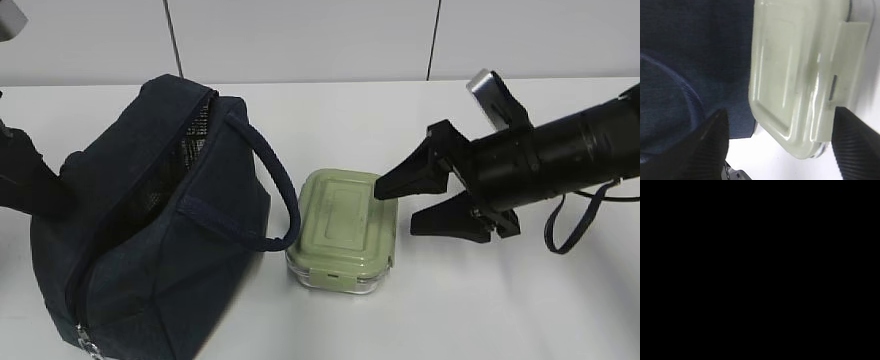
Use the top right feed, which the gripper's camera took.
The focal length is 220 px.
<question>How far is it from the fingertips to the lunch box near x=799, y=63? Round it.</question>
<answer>Close to 0.05 meters.</answer>
